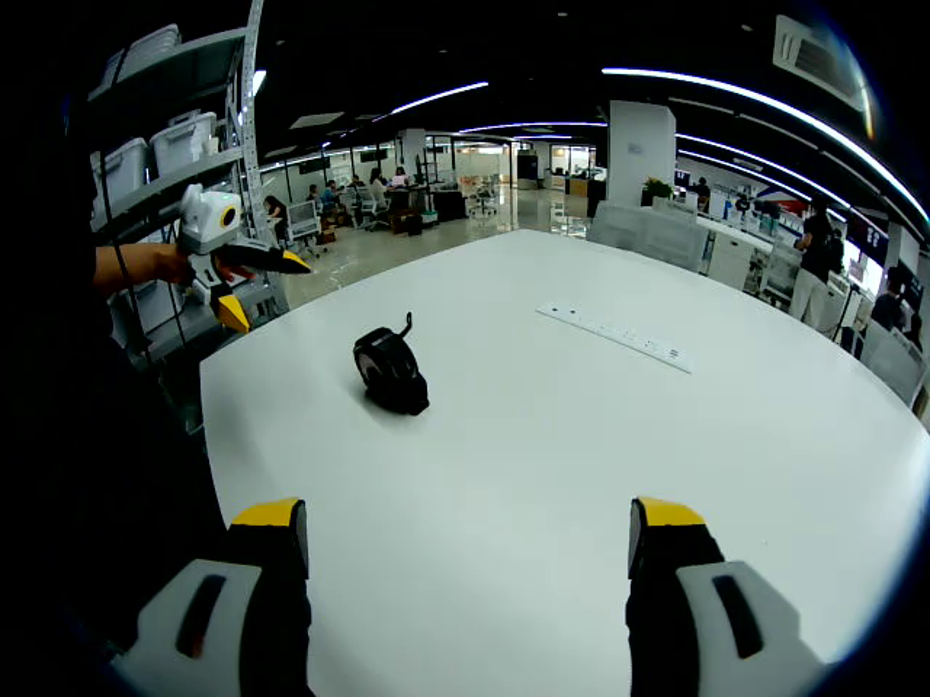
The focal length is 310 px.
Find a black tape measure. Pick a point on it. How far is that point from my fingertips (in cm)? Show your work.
Where the fingertips would meet: at (479, 498), depth: about 12.5 cm
Black tape measure: at (385, 362), depth: about 31.7 cm
Forward = object depth - fingertip depth = 31.7 - 12.5 = 19.2 cm
Right of the fingertips: about -9.3 cm
Down from the fingertips: about -5.7 cm
Total distance = sqrt(forward^2 + right^2 + down^2) = sqrt(19.2^2 + (-9.3)^2 + (-5.7)^2) = 22.1 cm
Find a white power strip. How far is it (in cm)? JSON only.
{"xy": [560, 311], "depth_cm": 54.4}
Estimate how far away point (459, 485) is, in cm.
27.0
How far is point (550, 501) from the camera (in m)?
0.250
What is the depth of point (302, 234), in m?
3.380
